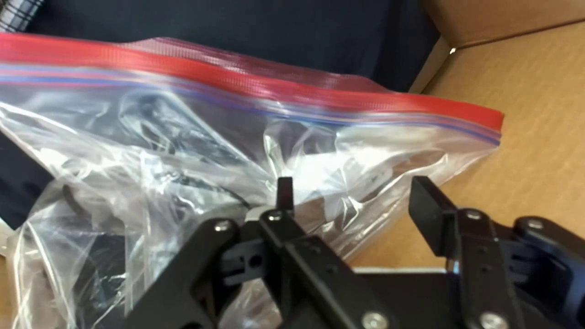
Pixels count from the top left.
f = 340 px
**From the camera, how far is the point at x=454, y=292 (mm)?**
89 millimeters

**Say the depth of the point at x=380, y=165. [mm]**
189 millimeters

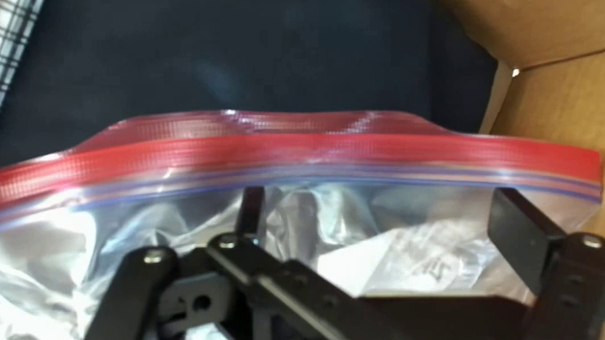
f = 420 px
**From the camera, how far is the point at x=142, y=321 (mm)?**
86 millimeters

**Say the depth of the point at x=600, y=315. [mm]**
82 millimeters

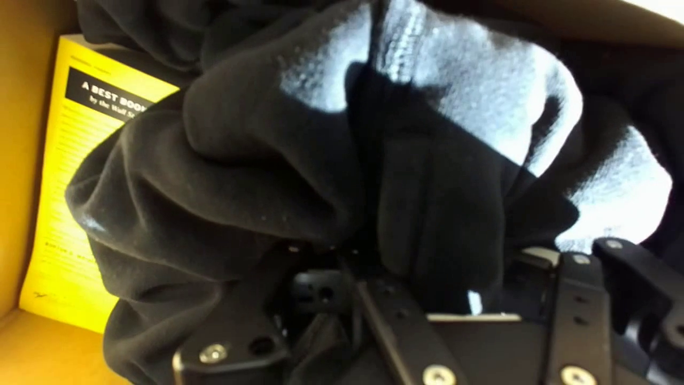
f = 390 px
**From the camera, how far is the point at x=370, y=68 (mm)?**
104 millimeters

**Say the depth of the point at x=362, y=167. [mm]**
113 millimeters

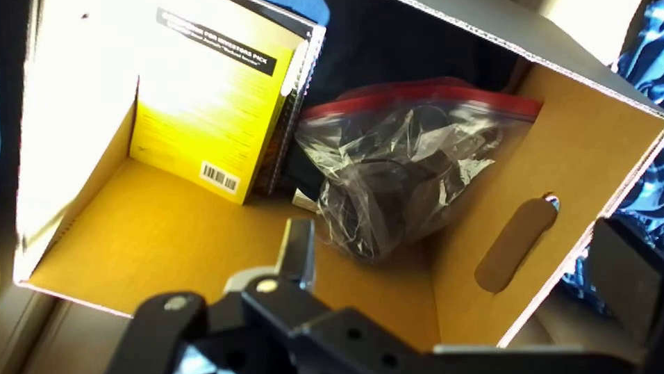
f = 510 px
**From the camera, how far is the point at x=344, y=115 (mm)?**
534 millimeters

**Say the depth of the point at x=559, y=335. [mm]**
712 millimeters

